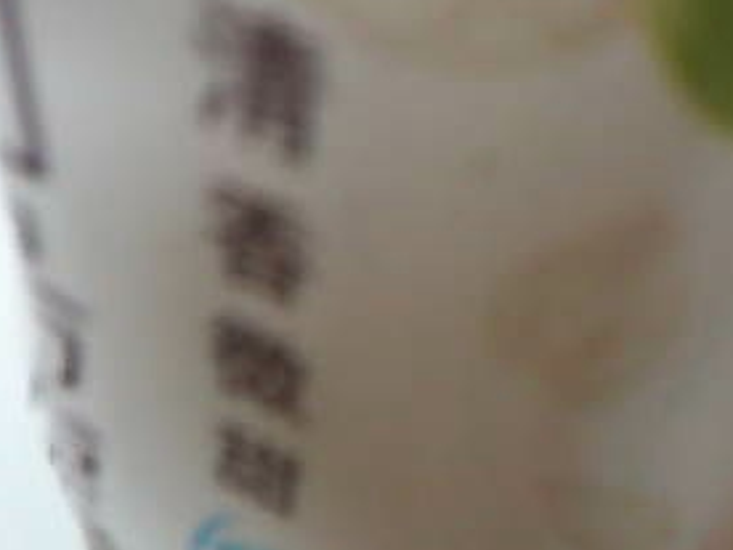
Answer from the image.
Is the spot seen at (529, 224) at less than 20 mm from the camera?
no
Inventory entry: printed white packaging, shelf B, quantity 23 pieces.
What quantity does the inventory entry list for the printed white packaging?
The entry lists 23 pieces.
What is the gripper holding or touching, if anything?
Can't tell; contact isn't clearly visible
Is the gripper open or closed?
Can't tell from this view
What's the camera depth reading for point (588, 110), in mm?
42
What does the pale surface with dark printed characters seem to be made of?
Plastic or paper, too blurry to tell
